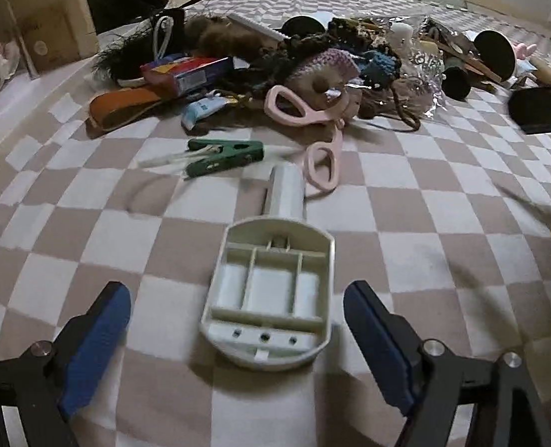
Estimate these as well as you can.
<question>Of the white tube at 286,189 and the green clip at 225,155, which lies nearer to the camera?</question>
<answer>white tube</answer>
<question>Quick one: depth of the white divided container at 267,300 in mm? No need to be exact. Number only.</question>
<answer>120</answer>
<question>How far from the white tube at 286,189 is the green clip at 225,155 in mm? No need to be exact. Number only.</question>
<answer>54</answer>
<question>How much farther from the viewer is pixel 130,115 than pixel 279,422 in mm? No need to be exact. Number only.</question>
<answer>125</answer>
